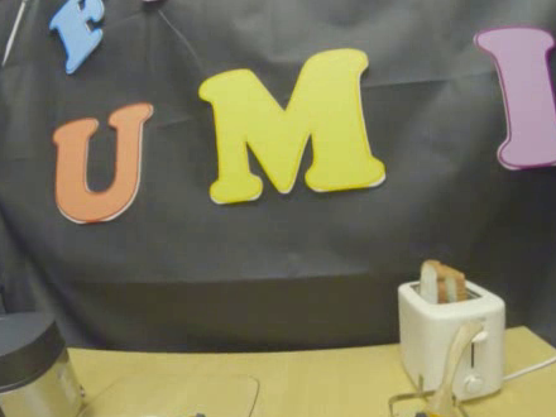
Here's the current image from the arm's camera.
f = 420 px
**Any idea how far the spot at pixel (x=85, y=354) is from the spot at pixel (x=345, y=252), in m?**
I get 0.695 metres.

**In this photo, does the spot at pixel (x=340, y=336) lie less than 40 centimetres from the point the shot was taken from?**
No

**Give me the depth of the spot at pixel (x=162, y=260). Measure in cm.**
It's 88.7 centimetres away.

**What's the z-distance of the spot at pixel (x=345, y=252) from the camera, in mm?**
Roughly 759 millimetres.

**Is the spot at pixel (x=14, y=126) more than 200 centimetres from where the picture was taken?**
No

